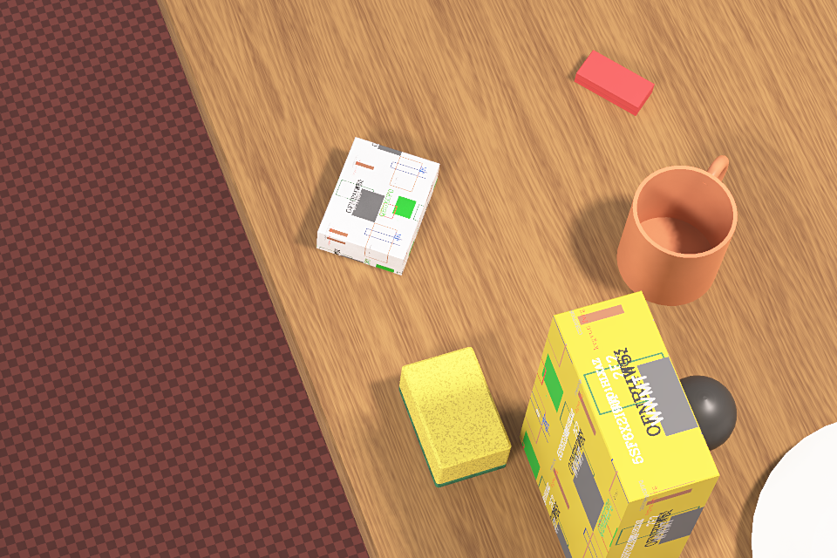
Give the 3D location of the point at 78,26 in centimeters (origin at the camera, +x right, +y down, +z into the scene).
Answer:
(-43.1, -31.9, 284.2)

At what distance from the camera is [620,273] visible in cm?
172.7

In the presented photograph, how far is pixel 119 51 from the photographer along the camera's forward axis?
2.830 meters

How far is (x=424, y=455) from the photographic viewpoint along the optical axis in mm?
1644

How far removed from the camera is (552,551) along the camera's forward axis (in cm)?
162.0

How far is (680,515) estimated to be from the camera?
1.483m

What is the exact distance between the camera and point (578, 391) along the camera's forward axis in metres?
1.467

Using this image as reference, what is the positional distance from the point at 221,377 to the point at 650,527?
1.213m

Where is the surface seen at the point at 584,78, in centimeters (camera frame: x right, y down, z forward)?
(13.2, -16.0, 179.2)

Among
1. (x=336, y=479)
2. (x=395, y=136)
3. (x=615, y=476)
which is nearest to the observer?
(x=615, y=476)

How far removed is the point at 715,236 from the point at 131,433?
3.460 ft

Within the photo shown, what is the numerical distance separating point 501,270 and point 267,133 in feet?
0.708

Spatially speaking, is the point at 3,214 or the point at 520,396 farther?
the point at 3,214

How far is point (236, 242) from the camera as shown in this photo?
271.7cm

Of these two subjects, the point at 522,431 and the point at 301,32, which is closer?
the point at 522,431

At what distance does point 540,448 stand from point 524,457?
4.7 cm

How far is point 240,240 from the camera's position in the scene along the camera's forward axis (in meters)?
2.719
